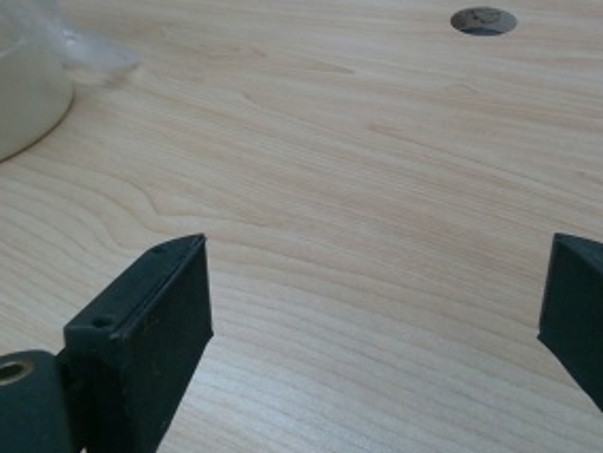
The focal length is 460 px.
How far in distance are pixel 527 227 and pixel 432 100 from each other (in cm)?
11.0

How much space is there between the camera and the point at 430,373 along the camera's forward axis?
16.7cm

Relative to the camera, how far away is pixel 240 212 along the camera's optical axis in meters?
0.24

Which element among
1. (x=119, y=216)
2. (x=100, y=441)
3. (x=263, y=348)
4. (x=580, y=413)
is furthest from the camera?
(x=119, y=216)

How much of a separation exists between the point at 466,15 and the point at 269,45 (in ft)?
0.51

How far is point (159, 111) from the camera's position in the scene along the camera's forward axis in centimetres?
31.1

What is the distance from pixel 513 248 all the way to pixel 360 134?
110 millimetres

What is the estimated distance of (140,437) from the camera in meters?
0.07

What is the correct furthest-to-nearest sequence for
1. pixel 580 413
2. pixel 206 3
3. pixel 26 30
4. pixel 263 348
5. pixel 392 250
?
pixel 206 3 > pixel 26 30 > pixel 392 250 > pixel 263 348 > pixel 580 413

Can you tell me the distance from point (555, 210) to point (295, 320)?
13.2 centimetres

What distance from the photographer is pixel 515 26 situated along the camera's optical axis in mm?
328

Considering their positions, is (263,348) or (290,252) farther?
(290,252)

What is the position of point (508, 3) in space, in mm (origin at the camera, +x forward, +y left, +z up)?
(353, -165, 178)

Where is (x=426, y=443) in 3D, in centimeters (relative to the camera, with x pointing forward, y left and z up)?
(15.1, -4.2, -7.3)

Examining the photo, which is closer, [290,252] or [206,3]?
[290,252]

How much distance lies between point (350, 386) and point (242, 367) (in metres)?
0.04

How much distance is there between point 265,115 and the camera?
0.29 m

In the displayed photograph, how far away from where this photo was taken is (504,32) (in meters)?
0.32

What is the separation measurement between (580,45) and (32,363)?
1.166ft

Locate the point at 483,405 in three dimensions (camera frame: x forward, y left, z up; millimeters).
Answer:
(156, -64, -63)

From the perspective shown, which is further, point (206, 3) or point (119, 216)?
point (206, 3)

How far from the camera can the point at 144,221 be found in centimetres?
24.1

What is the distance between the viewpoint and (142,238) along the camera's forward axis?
233 mm
